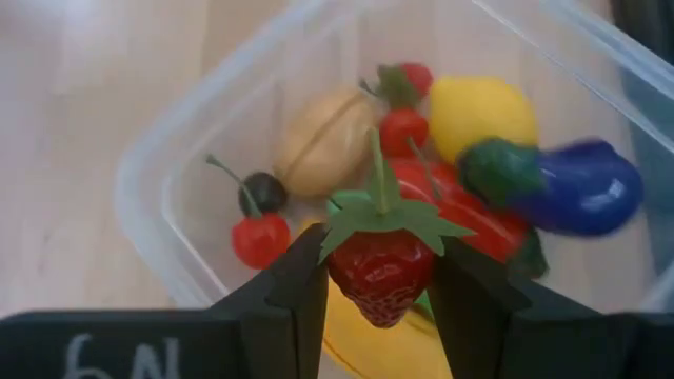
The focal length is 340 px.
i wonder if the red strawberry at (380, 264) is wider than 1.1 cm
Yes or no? yes
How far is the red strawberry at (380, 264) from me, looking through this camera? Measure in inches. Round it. ~3 in
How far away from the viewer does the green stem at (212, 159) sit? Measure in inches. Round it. ~7 in
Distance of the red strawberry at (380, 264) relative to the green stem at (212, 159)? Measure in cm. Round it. ~14 cm
